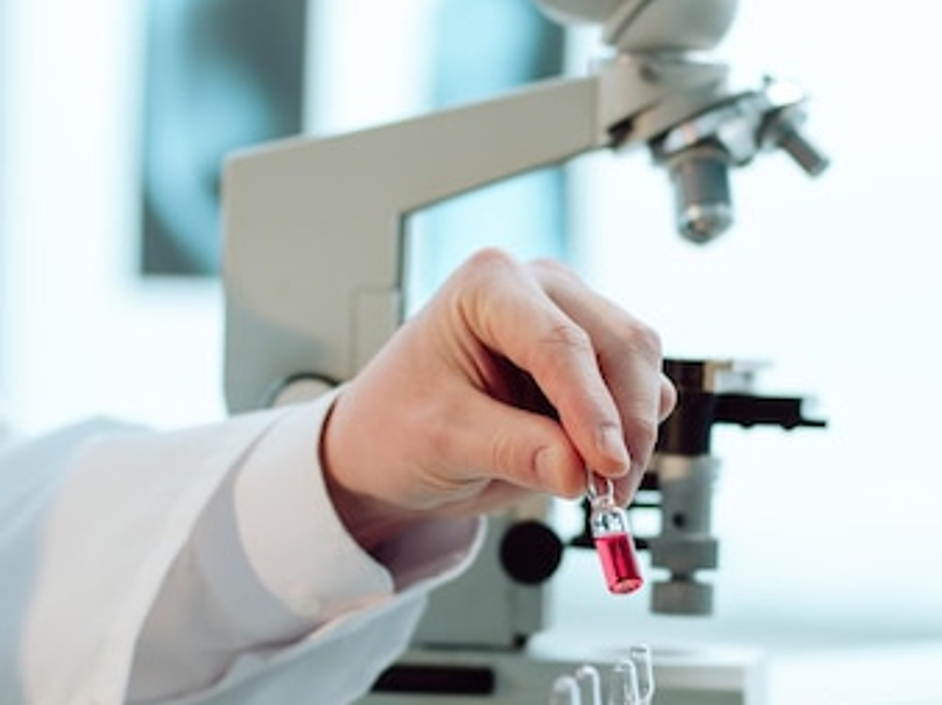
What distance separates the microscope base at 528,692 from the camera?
The camera is 126 cm from the microscope base at 528,692.
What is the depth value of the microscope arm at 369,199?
Looks like 133 cm.
